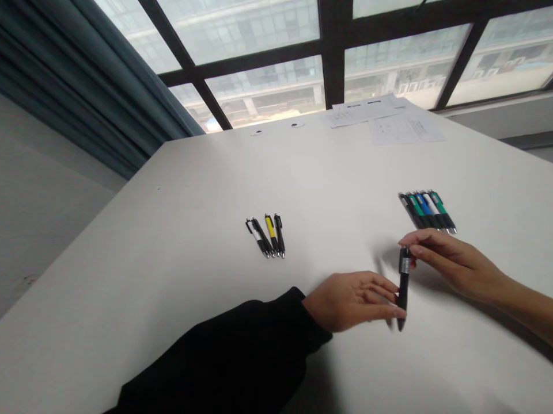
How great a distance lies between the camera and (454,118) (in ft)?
3.74

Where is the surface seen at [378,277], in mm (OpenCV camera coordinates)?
(143, 132, 235)

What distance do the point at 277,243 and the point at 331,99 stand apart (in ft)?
4.45

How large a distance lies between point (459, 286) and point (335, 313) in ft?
0.50

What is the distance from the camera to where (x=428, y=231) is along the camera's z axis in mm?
214

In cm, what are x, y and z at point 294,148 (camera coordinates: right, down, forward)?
(7.3, -30.1, 69.3)

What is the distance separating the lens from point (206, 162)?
0.78 meters

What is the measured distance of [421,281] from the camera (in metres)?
0.25

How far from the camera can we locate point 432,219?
31.3 cm

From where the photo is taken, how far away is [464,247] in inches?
7.43

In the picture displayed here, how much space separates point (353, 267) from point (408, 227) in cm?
16.3

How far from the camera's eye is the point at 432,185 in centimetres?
42.6

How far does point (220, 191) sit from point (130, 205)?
10.32 inches

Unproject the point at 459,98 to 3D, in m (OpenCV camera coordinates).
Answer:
(1.535, -1.218, 1.301)

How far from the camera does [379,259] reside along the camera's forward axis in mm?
294

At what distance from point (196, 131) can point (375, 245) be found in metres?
1.36

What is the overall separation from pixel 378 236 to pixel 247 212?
310 mm

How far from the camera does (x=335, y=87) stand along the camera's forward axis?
1105mm
